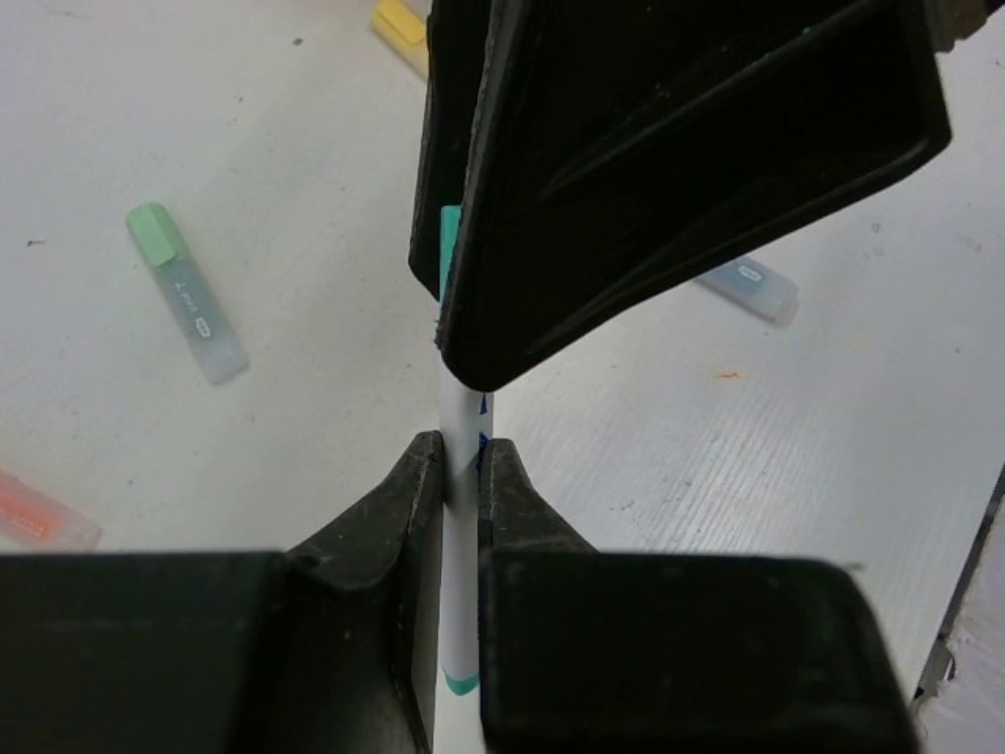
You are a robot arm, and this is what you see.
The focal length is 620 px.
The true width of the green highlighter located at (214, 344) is 0.02 metres.
